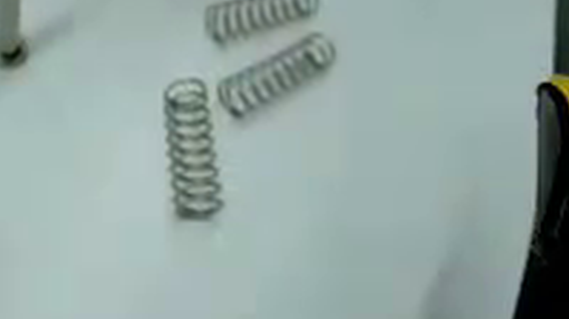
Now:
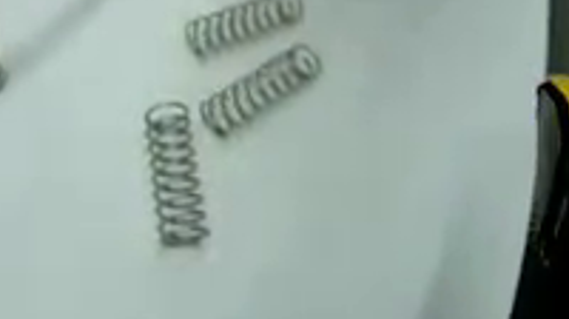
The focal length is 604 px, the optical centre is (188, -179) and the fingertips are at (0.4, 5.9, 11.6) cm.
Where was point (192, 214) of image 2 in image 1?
[208, 187]
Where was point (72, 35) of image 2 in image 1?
[95, 18]
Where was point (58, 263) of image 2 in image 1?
[75, 231]
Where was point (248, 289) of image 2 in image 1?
[262, 265]
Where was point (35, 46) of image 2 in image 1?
[59, 26]
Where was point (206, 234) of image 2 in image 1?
[220, 207]
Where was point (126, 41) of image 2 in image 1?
[147, 25]
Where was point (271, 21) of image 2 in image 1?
[288, 12]
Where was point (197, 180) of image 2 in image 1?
[214, 156]
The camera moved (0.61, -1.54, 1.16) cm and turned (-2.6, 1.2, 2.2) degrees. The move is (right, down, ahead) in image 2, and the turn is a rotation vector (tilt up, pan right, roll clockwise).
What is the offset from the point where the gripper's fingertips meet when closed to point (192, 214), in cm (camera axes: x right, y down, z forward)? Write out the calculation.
In image 1: (208, 187)
Lens distortion: too large to triangulate
Estimated depth ≈ 17.2 cm
Right of the camera ≈ 0.1 cm
Down from the camera ≈ 13.2 cm
From the fingertips = (right, down, depth) - fingertips = (0.1, 13.2, 17.2) - (0.4, 5.9, 11.6) = (-0.3, 7.3, 5.6) cm
Between the fingers? no
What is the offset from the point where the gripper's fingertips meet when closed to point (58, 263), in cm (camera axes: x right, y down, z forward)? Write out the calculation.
In image 1: (75, 231)
Lens distortion: too large to triangulate
Estimated depth ≈ 14.9 cm
Right of the camera ≈ -4.1 cm
Down from the camera ≈ 13.9 cm
From the fingertips = (right, down, depth) - fingertips = (-4.1, 13.9, 14.9) - (0.4, 5.9, 11.6) = (-4.5, 8.0, 3.3) cm
Between the fingers? no
